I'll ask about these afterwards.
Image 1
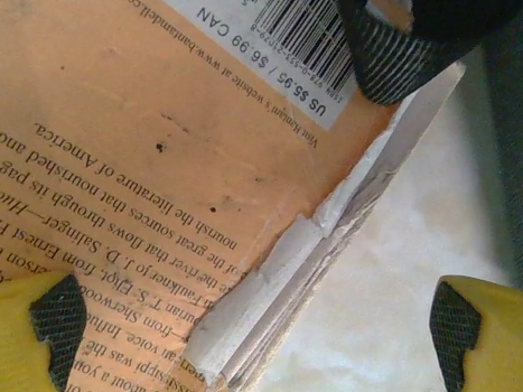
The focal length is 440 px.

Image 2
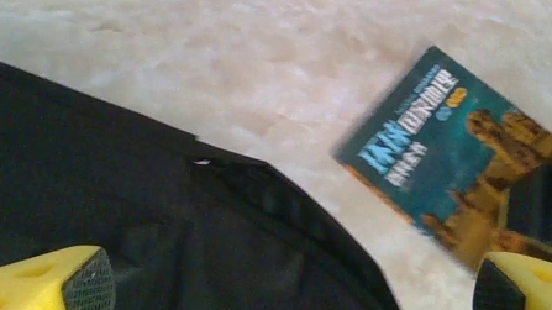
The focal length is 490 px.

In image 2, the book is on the right.
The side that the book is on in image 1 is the left.
